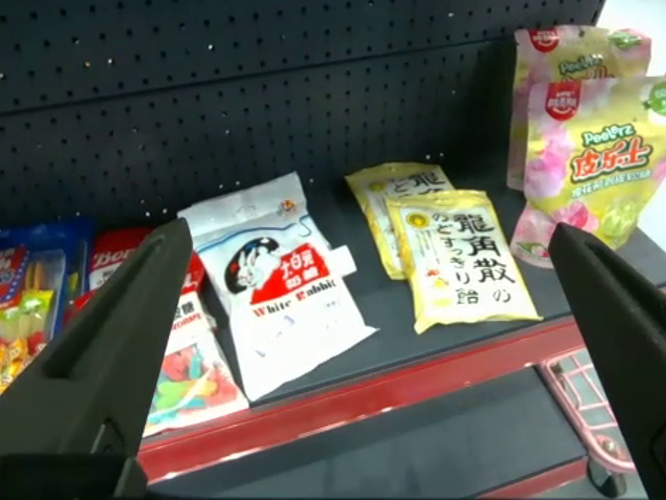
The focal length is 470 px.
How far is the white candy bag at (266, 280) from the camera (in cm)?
47.8
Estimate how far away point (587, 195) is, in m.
0.474
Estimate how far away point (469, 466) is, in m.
0.774
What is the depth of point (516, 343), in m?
0.478
